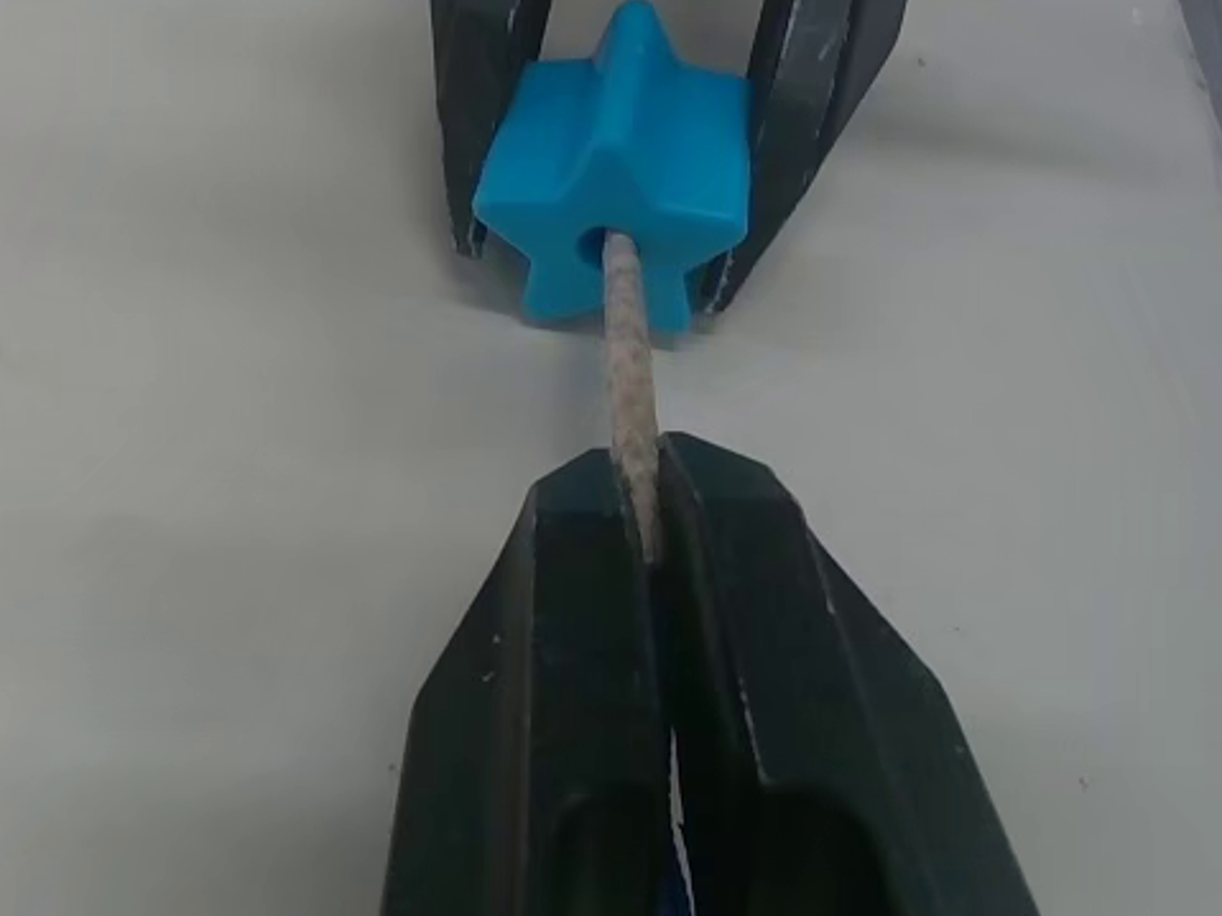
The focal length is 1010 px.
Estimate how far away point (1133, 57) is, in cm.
19.0
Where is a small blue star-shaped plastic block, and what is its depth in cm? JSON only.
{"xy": [616, 167], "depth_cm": 11.5}
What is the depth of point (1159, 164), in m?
0.172
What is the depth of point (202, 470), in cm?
12.1
